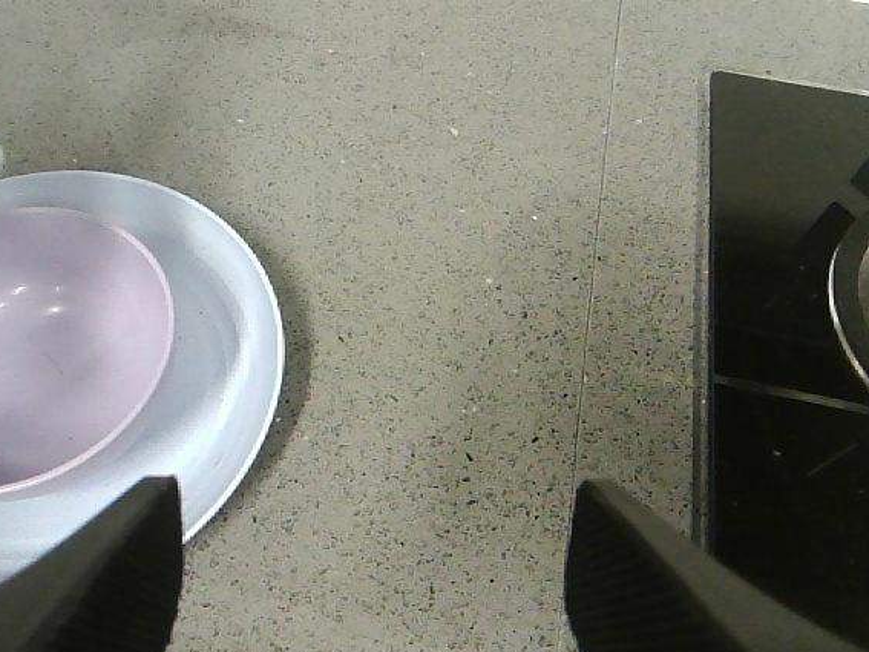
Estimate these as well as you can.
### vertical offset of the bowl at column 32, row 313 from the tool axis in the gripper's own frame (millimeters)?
Move the gripper 47 millimeters down.

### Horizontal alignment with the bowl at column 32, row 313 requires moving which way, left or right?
Hmm, left.

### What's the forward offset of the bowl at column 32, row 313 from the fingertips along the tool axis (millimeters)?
Roughly 247 millimeters.

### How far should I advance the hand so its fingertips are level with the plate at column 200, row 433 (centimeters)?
About 20.1 centimeters.

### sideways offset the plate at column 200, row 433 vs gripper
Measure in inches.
Something like 3.2 inches left.

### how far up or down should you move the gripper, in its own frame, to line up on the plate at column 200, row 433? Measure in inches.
Move 3.5 inches down.

